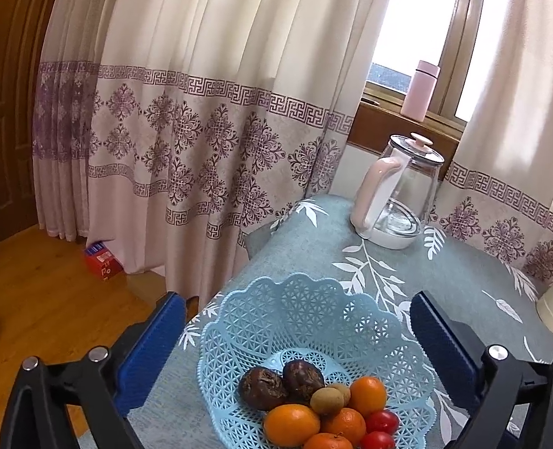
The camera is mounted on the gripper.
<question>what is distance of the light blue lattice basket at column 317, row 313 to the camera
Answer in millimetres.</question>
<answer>about 292 millimetres</answer>
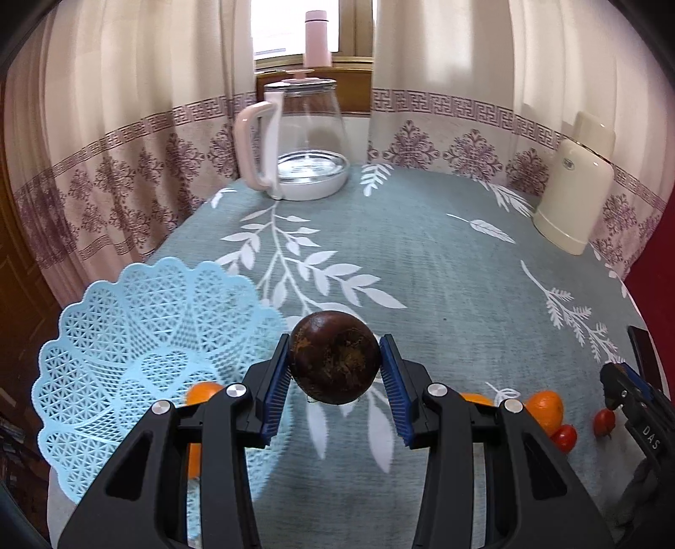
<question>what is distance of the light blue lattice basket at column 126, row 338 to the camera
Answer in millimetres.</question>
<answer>about 175 millimetres</answer>
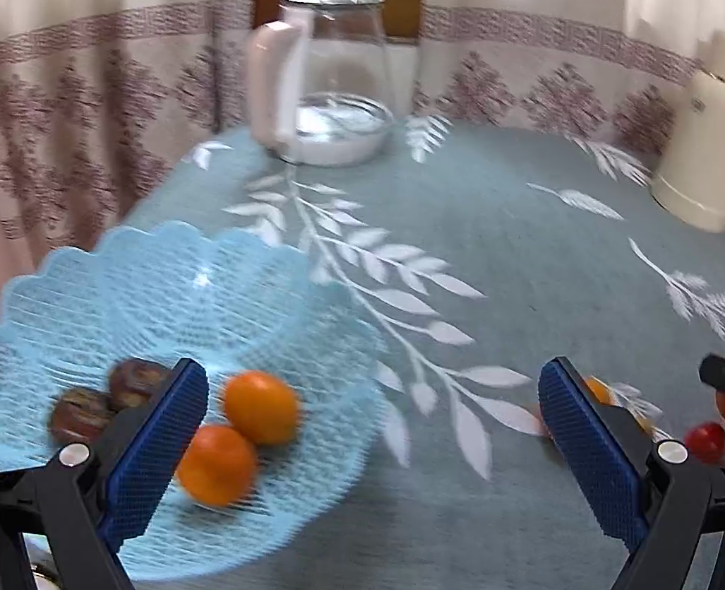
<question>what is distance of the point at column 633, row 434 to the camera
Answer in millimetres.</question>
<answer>about 76 millimetres</answer>
